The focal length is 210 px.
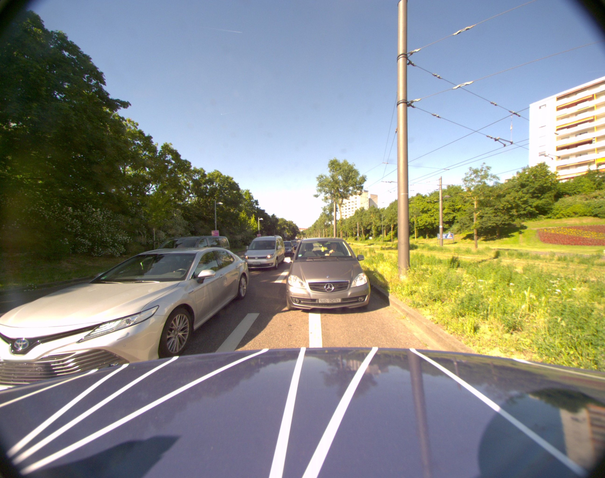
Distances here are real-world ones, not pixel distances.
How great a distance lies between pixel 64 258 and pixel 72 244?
201 centimetres

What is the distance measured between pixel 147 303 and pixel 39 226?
15.7 metres

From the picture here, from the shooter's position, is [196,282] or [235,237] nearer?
[196,282]

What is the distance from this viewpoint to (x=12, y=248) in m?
11.2

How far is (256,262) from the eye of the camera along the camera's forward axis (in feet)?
34.3

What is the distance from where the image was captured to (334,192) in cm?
2088

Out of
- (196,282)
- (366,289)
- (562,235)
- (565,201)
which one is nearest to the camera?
(196,282)

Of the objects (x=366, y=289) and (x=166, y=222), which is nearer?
(x=366, y=289)

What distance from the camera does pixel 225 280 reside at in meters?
4.62

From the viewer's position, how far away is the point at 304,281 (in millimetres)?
4334

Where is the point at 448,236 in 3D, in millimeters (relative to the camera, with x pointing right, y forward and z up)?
(26409, 38593, 914)

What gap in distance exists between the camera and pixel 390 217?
3757cm

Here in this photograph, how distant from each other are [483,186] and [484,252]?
6146 millimetres

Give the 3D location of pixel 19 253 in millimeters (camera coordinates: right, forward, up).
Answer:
(-15282, 11440, -674)

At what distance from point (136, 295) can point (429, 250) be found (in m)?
22.5

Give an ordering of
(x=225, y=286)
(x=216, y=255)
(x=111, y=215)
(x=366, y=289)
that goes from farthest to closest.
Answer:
(x=111, y=215)
(x=216, y=255)
(x=225, y=286)
(x=366, y=289)

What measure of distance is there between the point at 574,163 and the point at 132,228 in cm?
9713

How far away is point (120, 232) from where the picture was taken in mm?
16578

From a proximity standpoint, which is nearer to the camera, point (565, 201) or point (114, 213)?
point (114, 213)

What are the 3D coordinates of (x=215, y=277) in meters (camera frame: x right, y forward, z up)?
(-1.82, 4.38, -0.74)

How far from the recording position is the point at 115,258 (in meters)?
15.0

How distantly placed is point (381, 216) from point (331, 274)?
157ft

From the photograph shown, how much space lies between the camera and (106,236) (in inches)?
565
